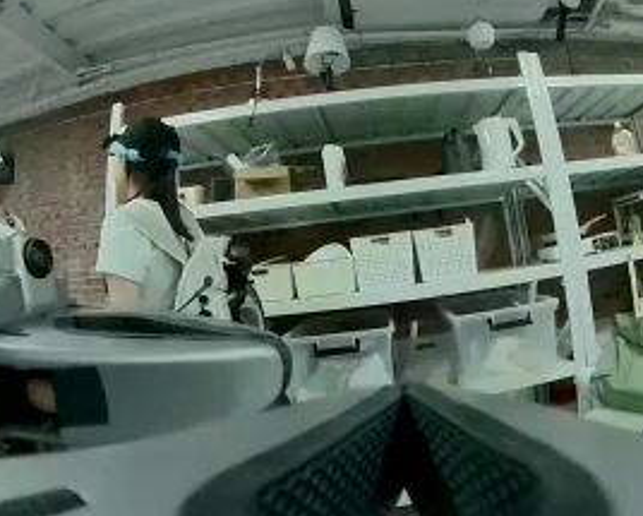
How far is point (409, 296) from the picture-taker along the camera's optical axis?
135.6 centimetres

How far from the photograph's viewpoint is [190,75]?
218.2 cm

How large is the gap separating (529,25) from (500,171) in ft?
4.351

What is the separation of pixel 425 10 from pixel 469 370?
1.896m

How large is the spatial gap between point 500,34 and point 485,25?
2.013 ft

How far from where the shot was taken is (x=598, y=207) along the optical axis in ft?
5.592

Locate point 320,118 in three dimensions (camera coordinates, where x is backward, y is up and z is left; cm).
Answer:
(-157.4, 63.1, 2.0)

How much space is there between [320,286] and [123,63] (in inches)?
81.57

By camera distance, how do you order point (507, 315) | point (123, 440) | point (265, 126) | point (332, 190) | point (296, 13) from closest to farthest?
point (123, 440) → point (507, 315) → point (332, 190) → point (265, 126) → point (296, 13)

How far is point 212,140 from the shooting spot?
1708mm

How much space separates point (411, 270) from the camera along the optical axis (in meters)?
1.376

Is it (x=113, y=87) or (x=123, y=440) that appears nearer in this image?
(x=123, y=440)

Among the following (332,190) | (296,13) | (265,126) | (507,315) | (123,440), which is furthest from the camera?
(296,13)

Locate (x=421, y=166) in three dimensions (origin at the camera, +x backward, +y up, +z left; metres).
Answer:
(-1.904, 0.506, -0.547)

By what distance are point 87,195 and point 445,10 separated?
8.194 feet

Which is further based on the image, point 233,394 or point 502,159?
point 502,159

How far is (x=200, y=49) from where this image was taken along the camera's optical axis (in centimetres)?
209.3

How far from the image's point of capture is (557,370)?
4.081ft

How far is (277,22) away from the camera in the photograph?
2174 mm

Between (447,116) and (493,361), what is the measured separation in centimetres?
119.2

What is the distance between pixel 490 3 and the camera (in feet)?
5.153

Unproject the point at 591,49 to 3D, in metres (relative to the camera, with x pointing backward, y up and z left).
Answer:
(-1.748, 1.409, -1.812)

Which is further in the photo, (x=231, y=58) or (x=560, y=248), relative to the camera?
(x=231, y=58)
